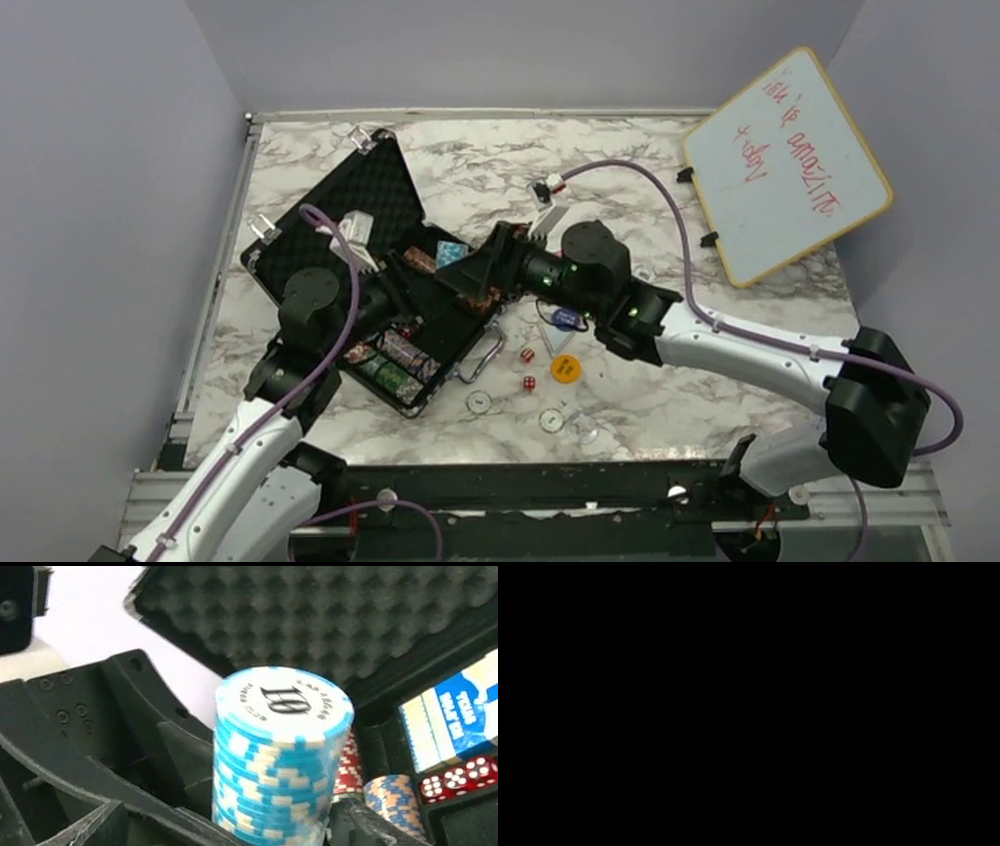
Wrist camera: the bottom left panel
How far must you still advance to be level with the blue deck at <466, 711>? Around 15.9 cm forward.
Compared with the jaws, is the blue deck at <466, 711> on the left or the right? Right, judging by the image.
